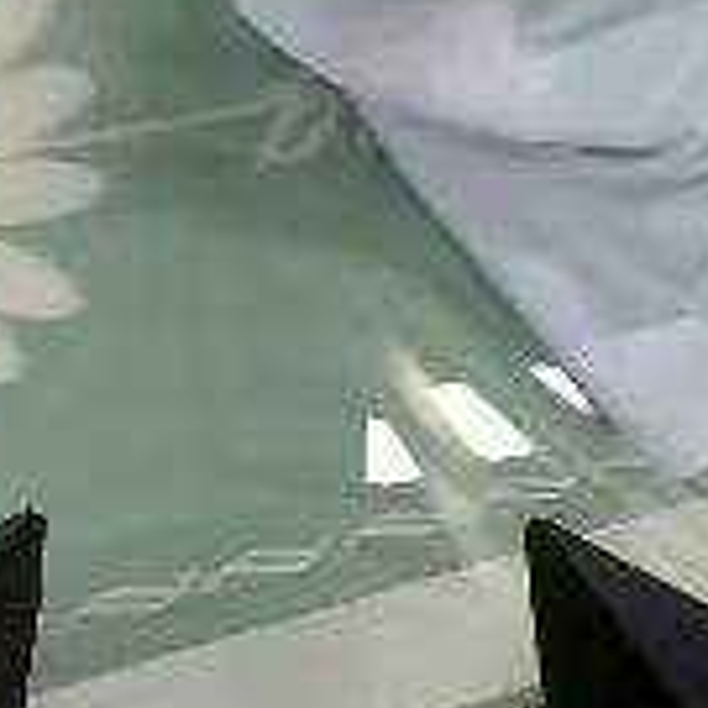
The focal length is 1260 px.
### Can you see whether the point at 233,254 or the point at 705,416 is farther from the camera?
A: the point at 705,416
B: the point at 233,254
A

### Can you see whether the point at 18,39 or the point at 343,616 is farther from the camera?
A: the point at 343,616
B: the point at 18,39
A

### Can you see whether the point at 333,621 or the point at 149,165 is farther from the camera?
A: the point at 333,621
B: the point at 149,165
A

